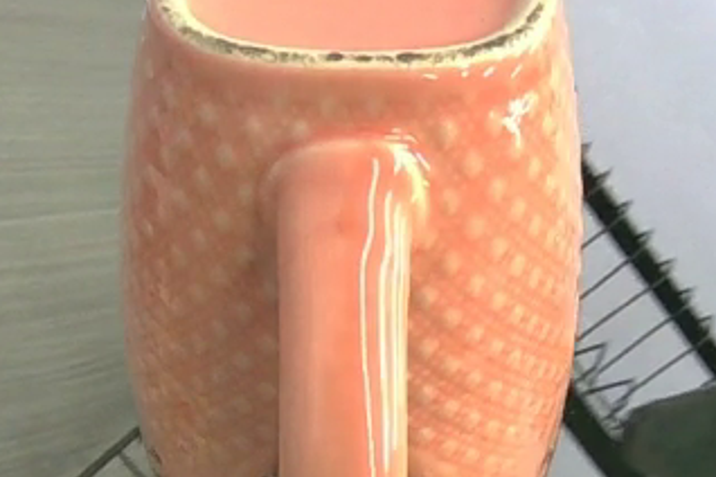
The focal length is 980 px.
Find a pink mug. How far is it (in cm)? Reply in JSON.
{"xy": [354, 185], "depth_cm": 10.8}
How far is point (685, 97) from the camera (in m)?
0.716
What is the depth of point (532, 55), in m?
0.111
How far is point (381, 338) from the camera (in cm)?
10.8
